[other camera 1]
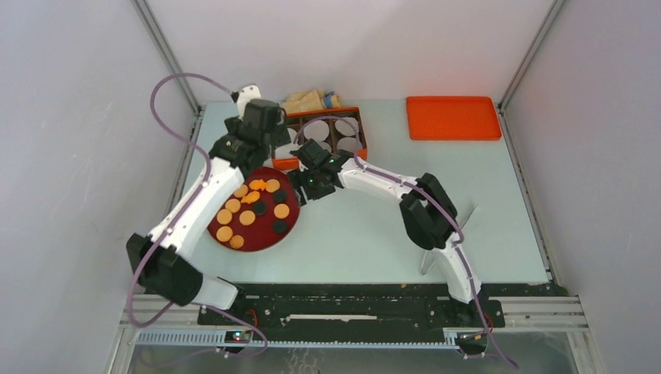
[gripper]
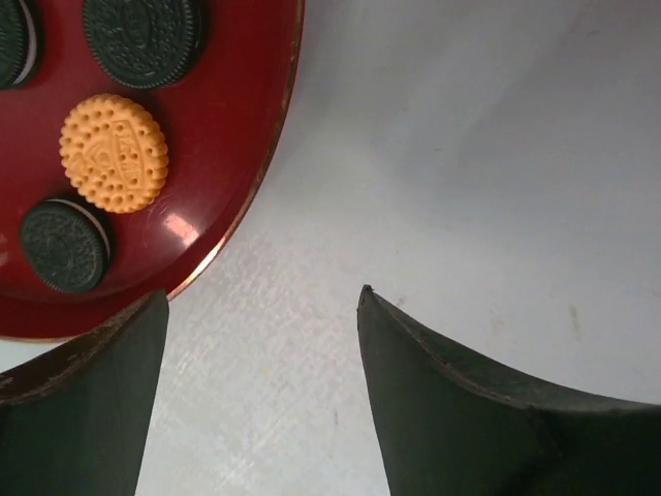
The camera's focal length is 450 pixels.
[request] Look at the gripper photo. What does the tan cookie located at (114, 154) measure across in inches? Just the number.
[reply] 1.9
